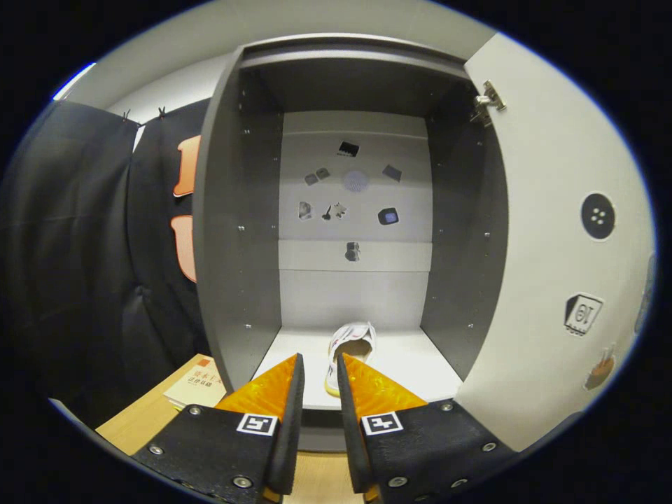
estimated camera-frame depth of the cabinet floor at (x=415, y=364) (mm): 355
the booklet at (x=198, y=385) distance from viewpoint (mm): 448
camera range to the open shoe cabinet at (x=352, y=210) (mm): 521
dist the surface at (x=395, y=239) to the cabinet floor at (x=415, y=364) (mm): 315
